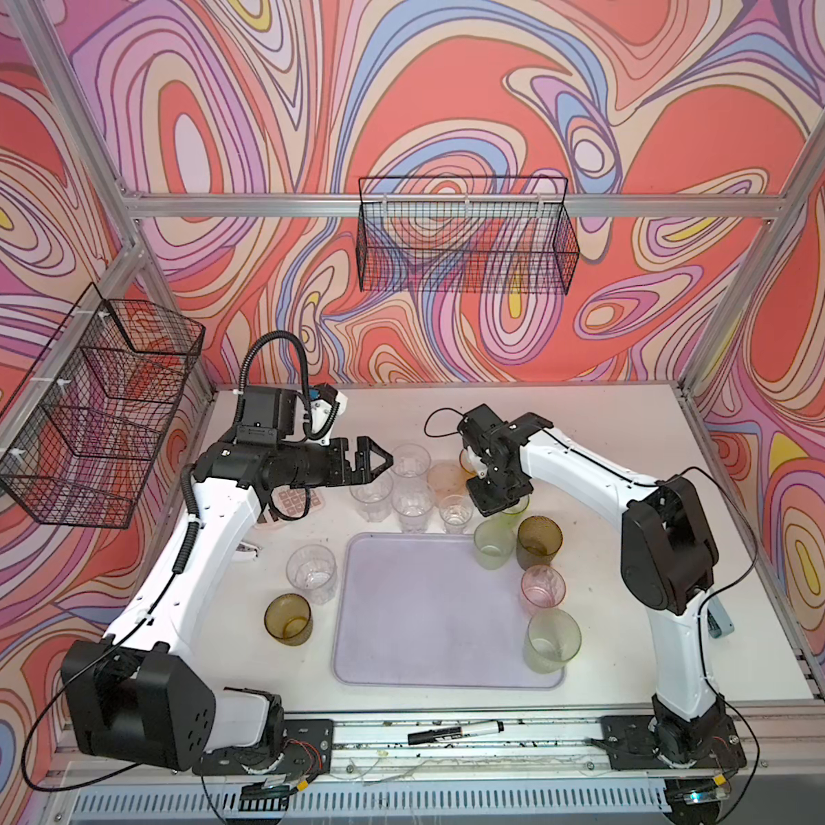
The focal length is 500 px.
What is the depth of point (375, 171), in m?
0.891
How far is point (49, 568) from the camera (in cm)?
75.5
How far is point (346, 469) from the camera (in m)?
0.687
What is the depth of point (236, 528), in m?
0.515
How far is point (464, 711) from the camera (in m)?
0.784
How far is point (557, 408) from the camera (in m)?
1.193
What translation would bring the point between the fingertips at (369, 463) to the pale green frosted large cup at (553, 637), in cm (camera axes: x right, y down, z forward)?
29.9, 29.3, 5.2
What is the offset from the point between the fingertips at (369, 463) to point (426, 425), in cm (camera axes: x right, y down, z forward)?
8.9, -5.9, 3.4
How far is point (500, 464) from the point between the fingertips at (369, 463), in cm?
20.7
